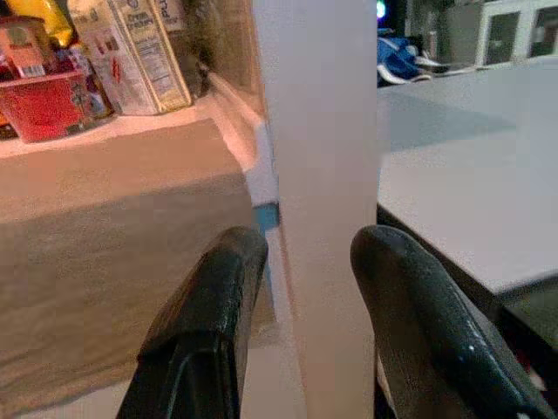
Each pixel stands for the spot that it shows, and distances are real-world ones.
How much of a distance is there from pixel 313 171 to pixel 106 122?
43.1 centimetres

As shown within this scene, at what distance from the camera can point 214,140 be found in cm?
38.5

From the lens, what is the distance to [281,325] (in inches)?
15.35

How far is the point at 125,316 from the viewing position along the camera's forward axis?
32.8 centimetres

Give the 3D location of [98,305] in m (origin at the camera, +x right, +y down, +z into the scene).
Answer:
(-0.163, 0.085, 0.314)

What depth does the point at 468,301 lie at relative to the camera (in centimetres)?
6.7

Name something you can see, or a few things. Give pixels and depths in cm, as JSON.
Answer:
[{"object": "white post", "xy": [319, 131], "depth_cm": 28.8}, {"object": "carton", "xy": [144, 52], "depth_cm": 53.4}]

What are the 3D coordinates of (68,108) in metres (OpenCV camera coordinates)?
(-0.308, -0.144, 0.511)

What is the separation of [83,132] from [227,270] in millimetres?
550

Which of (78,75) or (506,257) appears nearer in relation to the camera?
(506,257)

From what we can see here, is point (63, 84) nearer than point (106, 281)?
No

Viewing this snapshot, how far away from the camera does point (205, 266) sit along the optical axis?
7.6 centimetres

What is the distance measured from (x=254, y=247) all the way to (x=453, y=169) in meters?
0.413

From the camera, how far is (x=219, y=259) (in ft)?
0.255

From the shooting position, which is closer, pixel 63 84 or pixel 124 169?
pixel 124 169

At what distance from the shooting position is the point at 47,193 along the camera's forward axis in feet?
1.013

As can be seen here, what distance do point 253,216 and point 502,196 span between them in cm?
26.2

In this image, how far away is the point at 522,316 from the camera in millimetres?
248
